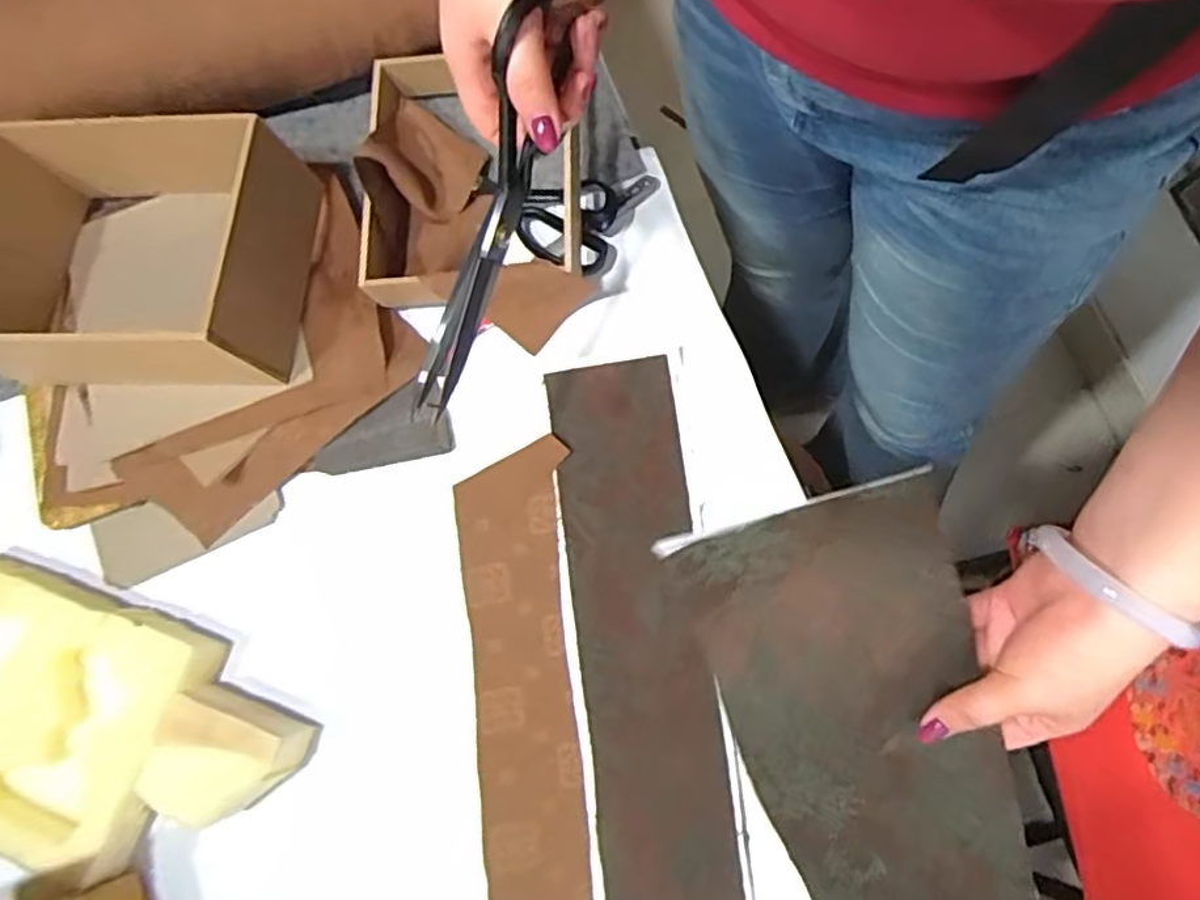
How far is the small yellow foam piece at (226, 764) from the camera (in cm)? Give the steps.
Opposite edges: (166, 705), (304, 766)
True size ≈ 10.5 cm
Size in the image = √((304 - 166)² + (766 - 705)²) = 151 px
Focal length ≈ 730 px
Depth = focal length × true size / size in the image = 730 × 10.5 / 151 = 50.8 cm
